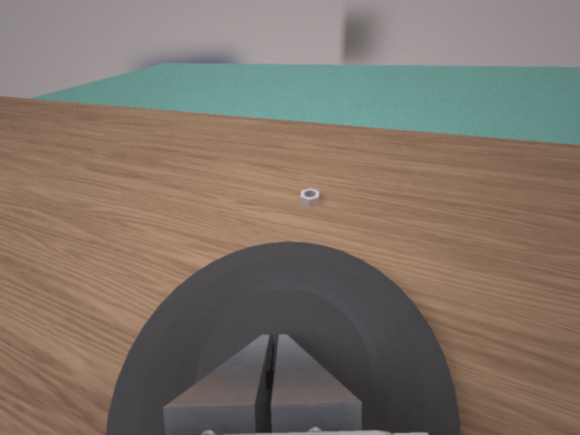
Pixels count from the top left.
From the viewpoint, point 470,131 is farther than the nut at 309,201 by approximately 158 centimetres.
From the viewpoint, point 241,256 is farther than point 159,308 by approximately 3 centimetres.
From the viewpoint, point 101,189 is farther than the plate at 313,313 by approximately 15 centimetres.
The vector from the plate at 313,313 to the nut at 309,201 has a length of 12 centimetres.
The straight-line distance between point 470,131 and point 543,131 is 45 centimetres.
Point 59,401 appears at a camera distance of 15 centimetres.
The distance between the camera and point 107,334 comes out to 18 centimetres.
